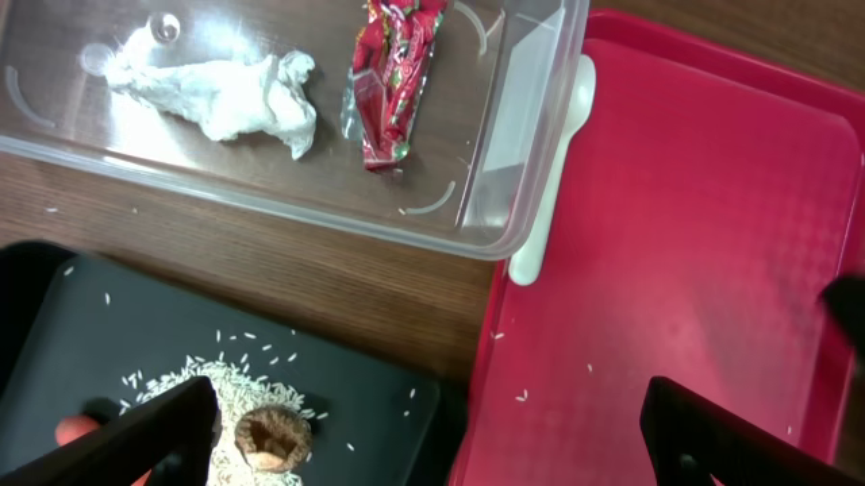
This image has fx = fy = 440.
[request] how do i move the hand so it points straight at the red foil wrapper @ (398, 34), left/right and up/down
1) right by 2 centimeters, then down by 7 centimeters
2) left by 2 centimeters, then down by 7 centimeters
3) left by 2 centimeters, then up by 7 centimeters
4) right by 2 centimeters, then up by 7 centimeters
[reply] 3) left by 2 centimeters, then up by 7 centimeters
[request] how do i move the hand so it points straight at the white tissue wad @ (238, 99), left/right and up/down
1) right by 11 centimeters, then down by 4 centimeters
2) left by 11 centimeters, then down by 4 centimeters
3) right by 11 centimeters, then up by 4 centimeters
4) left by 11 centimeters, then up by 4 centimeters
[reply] 4) left by 11 centimeters, then up by 4 centimeters
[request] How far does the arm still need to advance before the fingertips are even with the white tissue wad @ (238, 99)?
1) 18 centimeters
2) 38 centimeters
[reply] 1) 18 centimeters
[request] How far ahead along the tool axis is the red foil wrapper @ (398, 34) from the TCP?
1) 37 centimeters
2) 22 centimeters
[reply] 2) 22 centimeters
